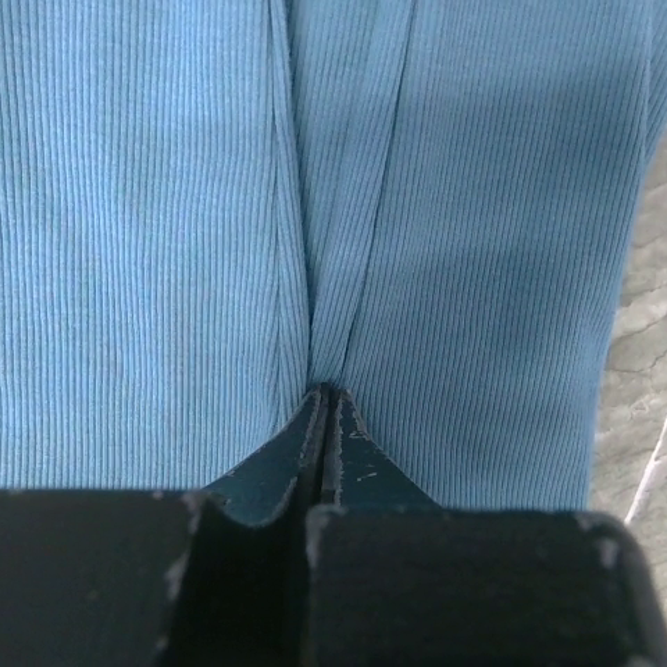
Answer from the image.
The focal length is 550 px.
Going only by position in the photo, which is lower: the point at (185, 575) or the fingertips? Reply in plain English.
The point at (185, 575) is lower in the photo.
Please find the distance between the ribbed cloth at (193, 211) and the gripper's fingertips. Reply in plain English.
61 mm from the fingertips.
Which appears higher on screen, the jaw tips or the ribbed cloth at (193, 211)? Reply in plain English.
The ribbed cloth at (193, 211) is higher in the image.
